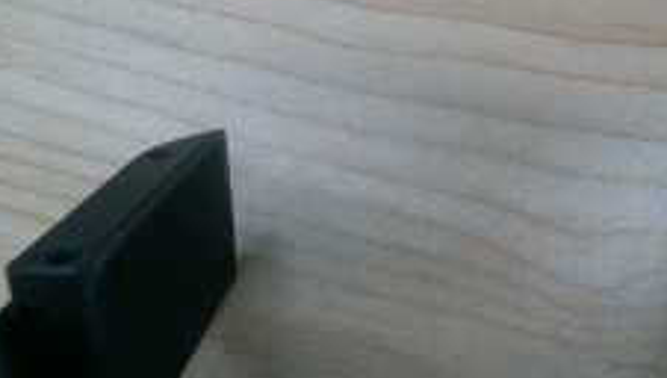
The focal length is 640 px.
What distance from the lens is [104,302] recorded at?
0.212 ft

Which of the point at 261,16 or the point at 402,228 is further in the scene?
the point at 261,16

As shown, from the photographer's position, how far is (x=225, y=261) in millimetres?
95

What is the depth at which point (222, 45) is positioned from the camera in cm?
12.4

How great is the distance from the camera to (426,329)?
0.099 m

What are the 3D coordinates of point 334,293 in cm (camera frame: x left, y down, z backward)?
(-0.1, 1.6, -10.3)

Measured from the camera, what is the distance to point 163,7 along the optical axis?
129mm

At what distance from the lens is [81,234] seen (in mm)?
67

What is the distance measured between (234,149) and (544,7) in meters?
0.064

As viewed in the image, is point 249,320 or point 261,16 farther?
point 261,16

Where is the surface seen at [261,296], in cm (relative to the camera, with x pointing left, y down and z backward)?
(1.1, 1.7, -10.4)

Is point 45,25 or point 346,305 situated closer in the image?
point 346,305

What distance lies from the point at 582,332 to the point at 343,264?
3.8 centimetres

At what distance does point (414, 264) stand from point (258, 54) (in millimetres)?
50

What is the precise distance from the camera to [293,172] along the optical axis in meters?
0.111

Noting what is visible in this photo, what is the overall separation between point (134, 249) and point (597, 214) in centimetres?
7.1

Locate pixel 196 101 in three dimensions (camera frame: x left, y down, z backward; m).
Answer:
(0.024, -0.016, -0.119)

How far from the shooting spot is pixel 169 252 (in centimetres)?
7.6

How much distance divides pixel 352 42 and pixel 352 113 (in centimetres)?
1.5

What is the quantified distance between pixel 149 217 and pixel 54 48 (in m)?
0.072

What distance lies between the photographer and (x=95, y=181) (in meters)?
0.115
